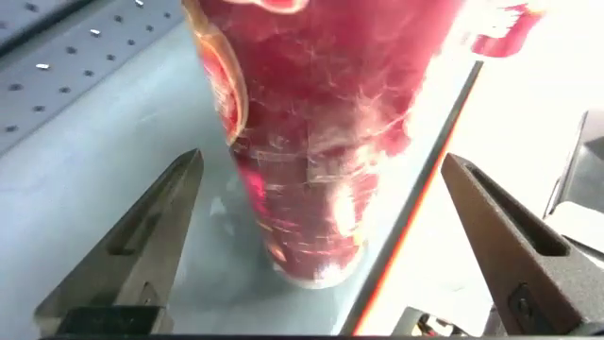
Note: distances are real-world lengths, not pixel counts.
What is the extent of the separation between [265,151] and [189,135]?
0.658ft

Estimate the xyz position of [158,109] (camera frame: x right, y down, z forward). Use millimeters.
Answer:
(-132, -61, 281)

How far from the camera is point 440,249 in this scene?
232mm

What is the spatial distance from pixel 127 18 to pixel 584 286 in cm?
33.2

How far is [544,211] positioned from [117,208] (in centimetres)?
43.2

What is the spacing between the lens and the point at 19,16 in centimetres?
21.6

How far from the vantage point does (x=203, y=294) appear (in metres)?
0.200

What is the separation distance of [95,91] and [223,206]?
16.8cm

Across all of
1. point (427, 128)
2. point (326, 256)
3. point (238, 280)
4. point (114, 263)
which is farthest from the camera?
point (427, 128)

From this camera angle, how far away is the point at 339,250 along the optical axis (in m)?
0.155

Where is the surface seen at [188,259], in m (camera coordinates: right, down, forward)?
(-0.078, 0.058, 0.212)

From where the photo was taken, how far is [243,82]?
0.072 m

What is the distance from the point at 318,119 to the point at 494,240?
0.215ft

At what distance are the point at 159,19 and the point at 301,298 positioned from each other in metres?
0.281

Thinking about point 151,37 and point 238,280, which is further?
point 151,37

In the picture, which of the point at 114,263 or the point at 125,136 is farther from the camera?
the point at 125,136

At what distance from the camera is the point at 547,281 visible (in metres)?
0.071

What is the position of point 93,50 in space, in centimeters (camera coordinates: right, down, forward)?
(-17.2, -10.4, 25.2)

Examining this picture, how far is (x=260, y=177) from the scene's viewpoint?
10.2cm

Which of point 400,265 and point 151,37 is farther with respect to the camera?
point 151,37

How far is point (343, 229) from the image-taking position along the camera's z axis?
0.436ft

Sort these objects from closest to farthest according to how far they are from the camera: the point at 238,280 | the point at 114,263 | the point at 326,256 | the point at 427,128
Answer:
1. the point at 114,263
2. the point at 326,256
3. the point at 238,280
4. the point at 427,128

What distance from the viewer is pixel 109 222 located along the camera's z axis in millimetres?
228
